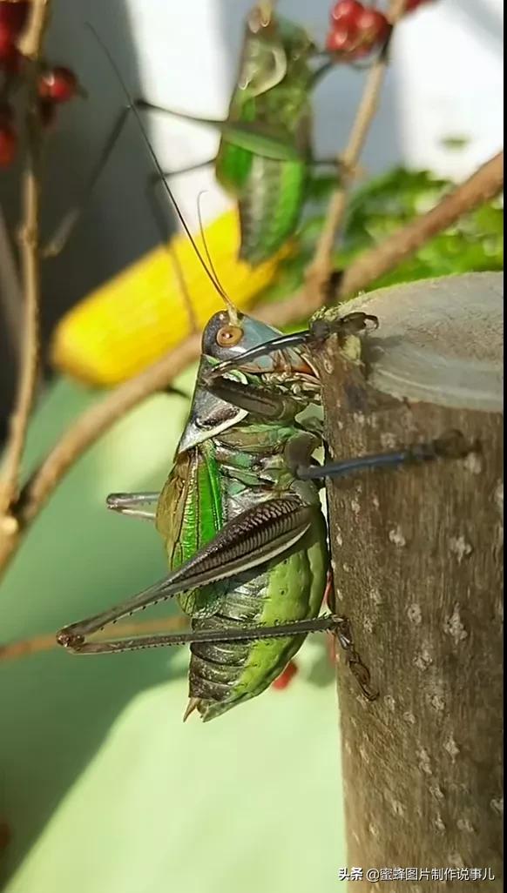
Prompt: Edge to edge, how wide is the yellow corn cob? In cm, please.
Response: Close to 1.8 cm.

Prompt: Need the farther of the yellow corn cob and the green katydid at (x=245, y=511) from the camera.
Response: The yellow corn cob, it's more distant.

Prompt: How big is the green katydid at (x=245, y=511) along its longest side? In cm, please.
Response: Estimated 6.1 cm.

